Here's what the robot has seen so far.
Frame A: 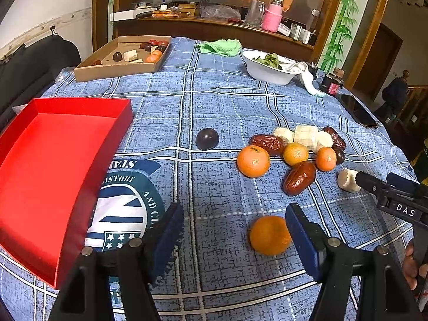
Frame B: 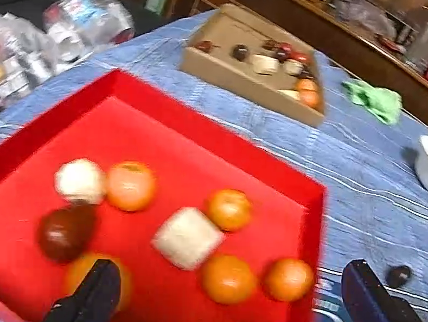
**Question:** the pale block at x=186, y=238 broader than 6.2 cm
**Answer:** no

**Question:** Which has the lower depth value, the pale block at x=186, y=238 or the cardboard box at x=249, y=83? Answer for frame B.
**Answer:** the pale block

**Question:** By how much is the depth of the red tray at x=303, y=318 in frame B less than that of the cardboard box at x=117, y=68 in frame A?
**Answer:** 7.3 cm

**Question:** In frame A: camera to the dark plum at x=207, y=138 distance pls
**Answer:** 20.8 cm

